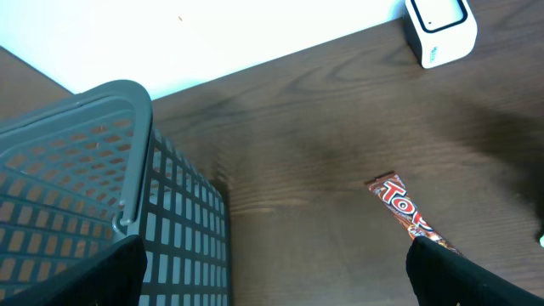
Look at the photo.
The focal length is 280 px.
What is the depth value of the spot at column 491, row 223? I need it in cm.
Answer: 38.2 cm
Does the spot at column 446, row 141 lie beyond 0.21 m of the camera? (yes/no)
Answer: Yes
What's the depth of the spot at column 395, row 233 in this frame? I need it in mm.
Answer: 414 mm
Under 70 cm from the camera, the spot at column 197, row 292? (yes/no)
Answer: Yes
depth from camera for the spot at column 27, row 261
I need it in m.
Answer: 0.370 m
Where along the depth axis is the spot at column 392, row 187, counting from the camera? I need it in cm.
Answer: 42.6 cm
